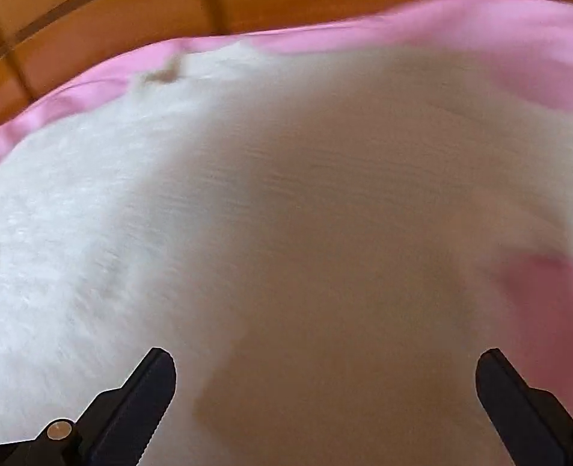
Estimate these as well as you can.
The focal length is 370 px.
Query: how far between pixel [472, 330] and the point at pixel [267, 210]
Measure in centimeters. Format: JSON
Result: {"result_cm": 10.8}
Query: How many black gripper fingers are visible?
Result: Two fingers
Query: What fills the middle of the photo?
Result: It is a large piece of beige-grey fabric.
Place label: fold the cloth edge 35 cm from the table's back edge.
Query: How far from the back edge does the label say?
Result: The label says 35 cm from the table's back edge.
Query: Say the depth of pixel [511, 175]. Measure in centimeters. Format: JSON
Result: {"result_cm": 17.2}
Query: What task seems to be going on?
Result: Handling or folding cloth
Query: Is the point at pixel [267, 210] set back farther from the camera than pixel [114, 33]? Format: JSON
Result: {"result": false}
